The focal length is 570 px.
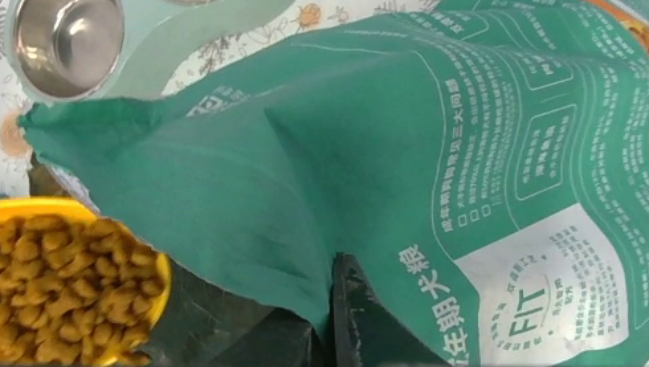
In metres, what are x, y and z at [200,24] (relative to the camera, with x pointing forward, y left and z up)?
(0.485, 0.104, 0.133)

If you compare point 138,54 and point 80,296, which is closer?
point 80,296

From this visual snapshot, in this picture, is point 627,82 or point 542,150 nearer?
point 542,150

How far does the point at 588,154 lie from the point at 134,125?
14.0 centimetres

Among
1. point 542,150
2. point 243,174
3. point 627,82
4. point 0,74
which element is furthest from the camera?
point 0,74

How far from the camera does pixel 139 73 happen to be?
50.0 cm

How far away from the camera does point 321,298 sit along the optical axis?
10.7 centimetres

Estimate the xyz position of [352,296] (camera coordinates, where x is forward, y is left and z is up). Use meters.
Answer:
(0.111, -0.006, -0.022)

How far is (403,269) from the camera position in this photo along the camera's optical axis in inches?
6.18

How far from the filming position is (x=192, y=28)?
48.7 cm

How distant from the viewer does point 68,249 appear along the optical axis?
16.2 centimetres

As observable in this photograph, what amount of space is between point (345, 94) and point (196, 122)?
0.040 metres

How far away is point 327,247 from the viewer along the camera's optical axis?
5.33 inches

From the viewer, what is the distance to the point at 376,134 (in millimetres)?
154

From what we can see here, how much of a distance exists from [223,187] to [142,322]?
0.220 ft

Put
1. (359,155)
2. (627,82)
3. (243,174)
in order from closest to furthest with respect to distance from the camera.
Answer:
(243,174) < (359,155) < (627,82)

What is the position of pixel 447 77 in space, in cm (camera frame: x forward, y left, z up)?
(16.7, -3.6, 3.1)

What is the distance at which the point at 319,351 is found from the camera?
8.7cm

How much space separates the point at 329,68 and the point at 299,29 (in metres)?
0.345

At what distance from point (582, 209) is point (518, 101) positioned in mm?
42

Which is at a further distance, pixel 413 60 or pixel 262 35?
pixel 262 35

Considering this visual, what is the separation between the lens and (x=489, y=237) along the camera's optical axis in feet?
0.556

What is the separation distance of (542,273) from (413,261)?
0.047 meters
